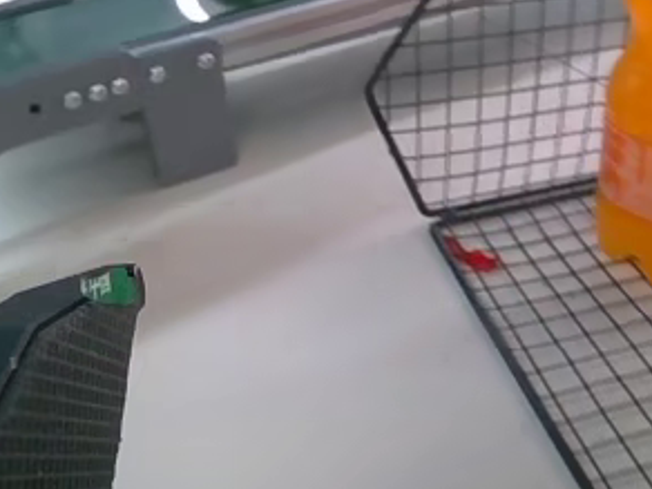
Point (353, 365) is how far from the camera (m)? About 0.320 metres
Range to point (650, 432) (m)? About 0.278 metres
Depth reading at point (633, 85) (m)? About 0.303 metres
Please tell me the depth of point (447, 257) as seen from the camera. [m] About 0.362 metres
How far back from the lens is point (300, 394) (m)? About 0.310 metres
